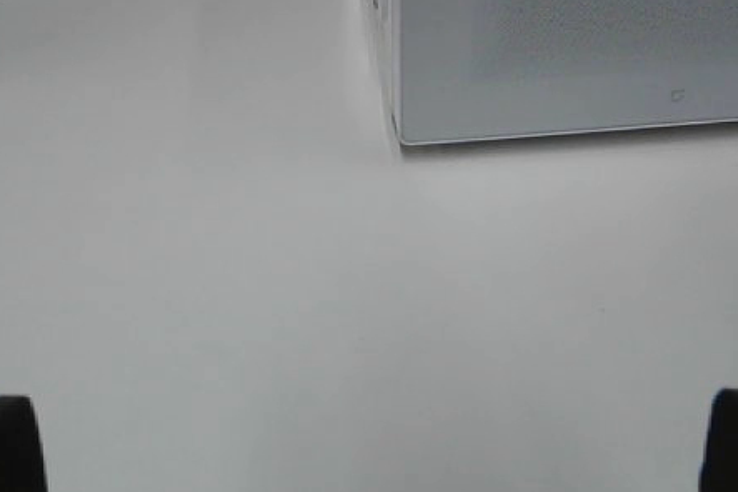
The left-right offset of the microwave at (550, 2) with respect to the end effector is 10.1 cm to the right.
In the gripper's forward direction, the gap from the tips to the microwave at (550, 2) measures 36.3 cm.
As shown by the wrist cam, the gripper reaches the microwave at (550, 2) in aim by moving up.
